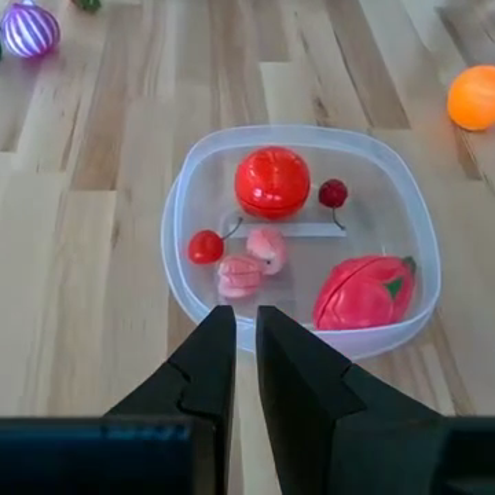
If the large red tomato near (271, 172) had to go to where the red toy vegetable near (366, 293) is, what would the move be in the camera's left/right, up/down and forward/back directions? right 51mm, down 79mm and back 40mm
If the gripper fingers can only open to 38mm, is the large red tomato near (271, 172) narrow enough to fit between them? no
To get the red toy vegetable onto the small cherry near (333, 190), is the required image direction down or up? up
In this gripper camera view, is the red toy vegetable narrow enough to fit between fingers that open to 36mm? no
